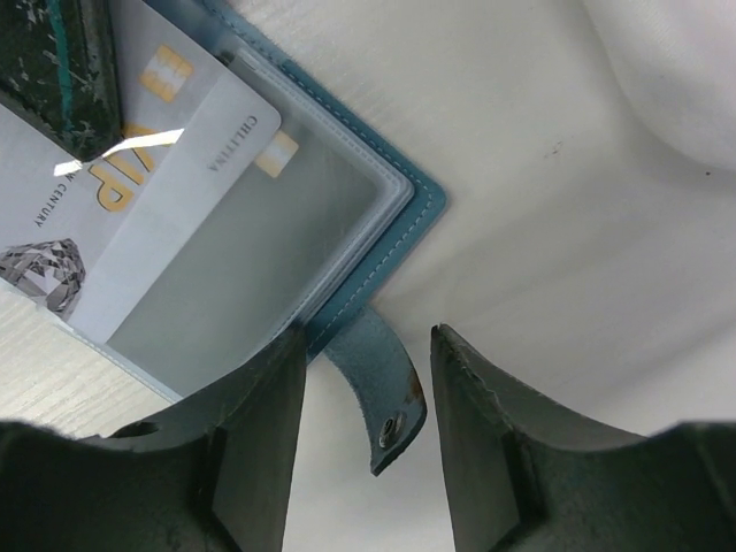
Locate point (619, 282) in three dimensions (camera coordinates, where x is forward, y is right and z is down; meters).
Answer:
(0.149, 0.076, 0.002)

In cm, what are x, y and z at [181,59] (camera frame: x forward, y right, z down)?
(11.9, -4.5, -5.2)

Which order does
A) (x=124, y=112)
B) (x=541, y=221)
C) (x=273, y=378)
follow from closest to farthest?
(x=273, y=378) < (x=124, y=112) < (x=541, y=221)

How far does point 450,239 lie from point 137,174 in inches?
3.38

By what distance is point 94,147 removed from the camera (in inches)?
4.78

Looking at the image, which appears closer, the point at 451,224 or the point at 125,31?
the point at 125,31

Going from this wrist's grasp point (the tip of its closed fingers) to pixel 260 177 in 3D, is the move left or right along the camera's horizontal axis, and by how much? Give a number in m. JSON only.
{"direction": "left", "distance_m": 0.027}

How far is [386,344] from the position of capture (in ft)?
0.474

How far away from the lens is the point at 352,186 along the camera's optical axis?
128mm

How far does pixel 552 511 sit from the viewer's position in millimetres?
55

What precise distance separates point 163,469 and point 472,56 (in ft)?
0.398

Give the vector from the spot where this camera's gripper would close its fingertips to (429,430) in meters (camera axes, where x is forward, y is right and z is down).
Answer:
(0.015, 0.021, 0.034)

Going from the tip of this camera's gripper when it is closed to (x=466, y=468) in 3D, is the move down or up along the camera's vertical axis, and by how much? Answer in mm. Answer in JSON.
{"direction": "down", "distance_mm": 18}

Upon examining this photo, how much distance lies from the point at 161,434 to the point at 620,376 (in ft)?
0.468

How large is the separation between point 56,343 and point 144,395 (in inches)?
1.21

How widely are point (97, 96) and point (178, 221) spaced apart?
1.33 inches

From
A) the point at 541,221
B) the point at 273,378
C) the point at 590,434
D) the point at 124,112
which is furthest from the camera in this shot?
the point at 541,221

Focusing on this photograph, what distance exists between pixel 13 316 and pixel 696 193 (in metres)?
0.206

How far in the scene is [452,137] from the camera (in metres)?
0.136

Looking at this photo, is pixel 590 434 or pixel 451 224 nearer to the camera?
pixel 590 434

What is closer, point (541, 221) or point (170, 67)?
point (170, 67)

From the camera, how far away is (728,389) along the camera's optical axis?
0.160 metres

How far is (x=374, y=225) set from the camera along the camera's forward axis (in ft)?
0.436

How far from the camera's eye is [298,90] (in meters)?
0.124

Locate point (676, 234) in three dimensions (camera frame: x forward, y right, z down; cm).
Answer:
(14.4, 9.1, -1.2)

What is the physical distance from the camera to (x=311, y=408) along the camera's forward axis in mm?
162

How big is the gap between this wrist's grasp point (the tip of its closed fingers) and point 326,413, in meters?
0.033
